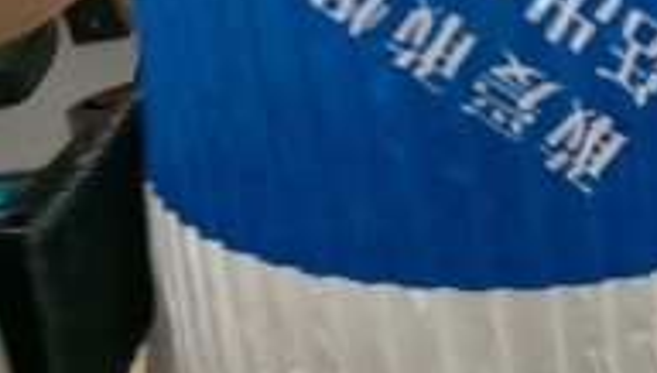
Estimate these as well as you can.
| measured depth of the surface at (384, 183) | 64mm |
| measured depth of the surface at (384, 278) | 66mm |
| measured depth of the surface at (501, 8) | 58mm |
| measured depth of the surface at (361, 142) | 63mm |
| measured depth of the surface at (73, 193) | 82mm |
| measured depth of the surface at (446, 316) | 66mm |
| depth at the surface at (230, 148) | 68mm |
